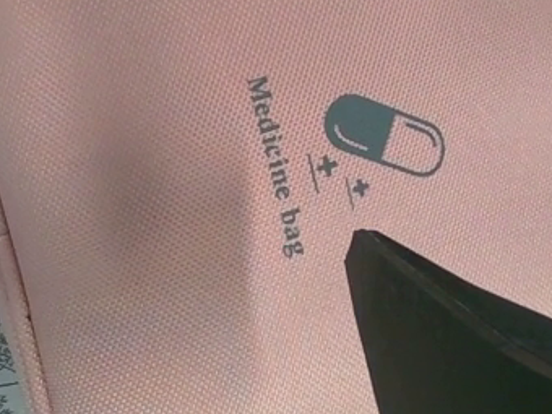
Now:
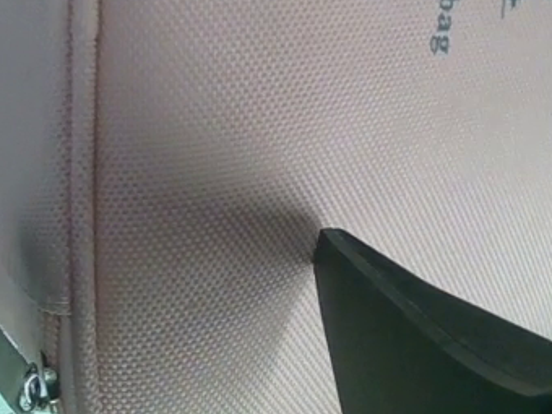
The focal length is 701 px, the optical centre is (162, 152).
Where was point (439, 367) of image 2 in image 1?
on the gripper
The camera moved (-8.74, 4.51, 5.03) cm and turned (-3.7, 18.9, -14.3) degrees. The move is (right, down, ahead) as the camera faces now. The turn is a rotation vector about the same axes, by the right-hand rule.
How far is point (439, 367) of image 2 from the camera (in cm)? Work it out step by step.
In image 1: it moves with the camera, so can't triangulate
Estimated depth ≈ 8.4 cm
